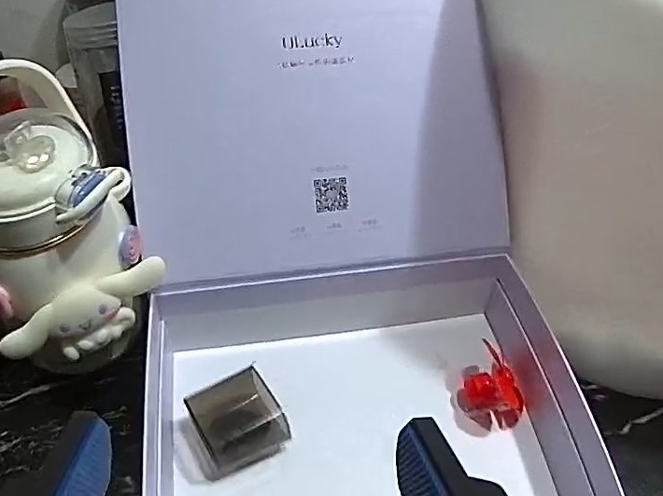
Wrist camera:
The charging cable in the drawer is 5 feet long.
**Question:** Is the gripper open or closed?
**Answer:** Open

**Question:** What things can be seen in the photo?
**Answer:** There is an open pale purple box with a see-through grey-brown container and a small red object in it, a white bottle with a long-eared character on it, a clear jar, a large pale object on the right, and two blue and black gripper fingers.

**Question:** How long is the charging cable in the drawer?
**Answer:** The charging cable in the drawer is 5 feet long.

**Question:** The cube at (234, 421) width, in centimeters?
**Answer:** About 4.6 centimetres.

**Question:** What depth does the camera see the cube at (234, 421) at, in centimeters?
**Answer:** About 29.1 centimetres.

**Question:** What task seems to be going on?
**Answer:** Picking or placing small items in a box

